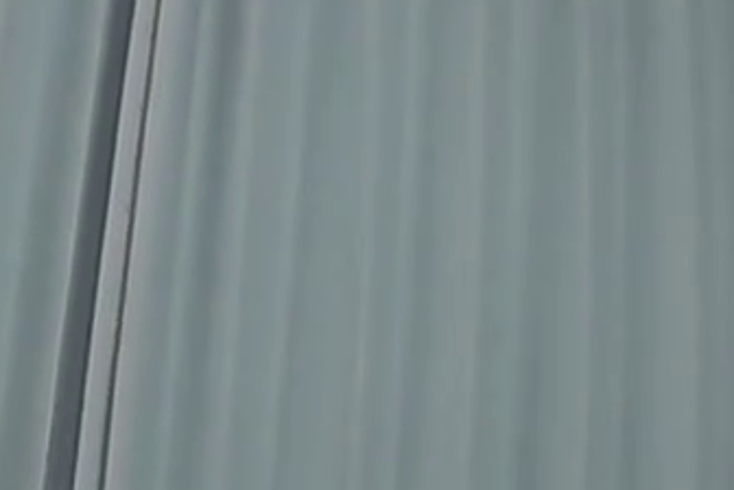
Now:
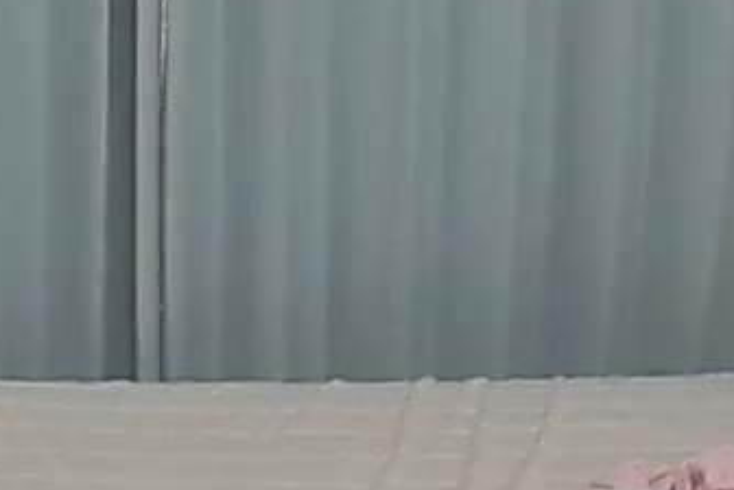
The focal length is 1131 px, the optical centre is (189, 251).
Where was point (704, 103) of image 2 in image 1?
out of view
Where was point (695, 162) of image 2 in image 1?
out of view
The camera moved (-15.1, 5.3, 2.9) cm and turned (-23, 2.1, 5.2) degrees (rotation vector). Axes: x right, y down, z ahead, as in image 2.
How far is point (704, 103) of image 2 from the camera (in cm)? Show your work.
In image 1: out of view, so can't triangulate
Depth by eye ≈ 182.4 cm
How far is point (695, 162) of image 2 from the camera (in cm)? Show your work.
In image 1: out of view, so can't triangulate
Depth by eye ≈ 184.1 cm
